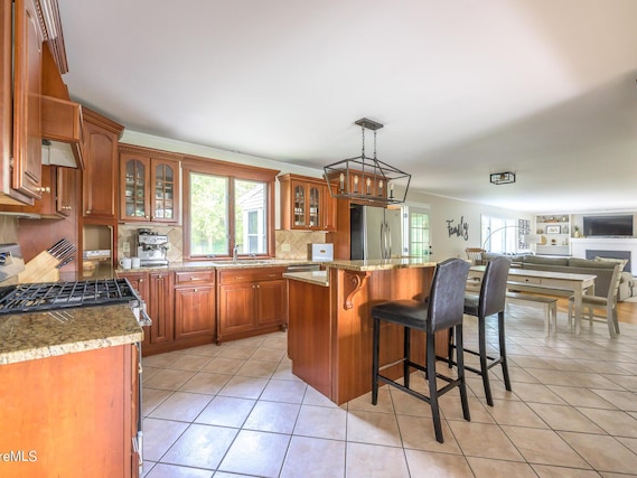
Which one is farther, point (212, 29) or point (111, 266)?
point (111, 266)

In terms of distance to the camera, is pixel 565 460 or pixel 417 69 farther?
pixel 417 69

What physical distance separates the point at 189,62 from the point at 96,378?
199cm

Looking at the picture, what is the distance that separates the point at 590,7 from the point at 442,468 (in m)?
2.46

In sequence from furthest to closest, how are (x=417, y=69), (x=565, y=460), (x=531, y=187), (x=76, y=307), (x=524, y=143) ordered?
(x=531, y=187) → (x=524, y=143) → (x=417, y=69) → (x=565, y=460) → (x=76, y=307)

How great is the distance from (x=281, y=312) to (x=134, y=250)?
1831 millimetres

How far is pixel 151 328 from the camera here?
116 inches

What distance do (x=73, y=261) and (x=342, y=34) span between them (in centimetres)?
269

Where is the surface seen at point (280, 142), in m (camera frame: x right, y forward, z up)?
(-0.47, 3.71, 1.17)

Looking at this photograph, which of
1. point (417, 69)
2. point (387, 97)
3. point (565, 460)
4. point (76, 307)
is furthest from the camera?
point (387, 97)

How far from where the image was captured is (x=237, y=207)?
164 inches

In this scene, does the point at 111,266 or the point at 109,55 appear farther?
the point at 111,266

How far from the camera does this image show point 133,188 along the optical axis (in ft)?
10.4

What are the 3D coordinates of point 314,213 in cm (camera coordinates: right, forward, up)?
(-7, 467, 40)

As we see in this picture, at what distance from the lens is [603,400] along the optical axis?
2.30m

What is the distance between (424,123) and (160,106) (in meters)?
2.53

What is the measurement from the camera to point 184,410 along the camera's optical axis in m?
2.06

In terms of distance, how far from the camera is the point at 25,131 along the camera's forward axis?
105 cm

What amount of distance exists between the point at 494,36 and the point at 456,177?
4.22 m

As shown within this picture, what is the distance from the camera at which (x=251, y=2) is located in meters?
1.53

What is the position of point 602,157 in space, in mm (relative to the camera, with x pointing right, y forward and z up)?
(3943, 4361, 1137)

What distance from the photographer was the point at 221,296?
3.35m

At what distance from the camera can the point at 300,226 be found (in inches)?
176
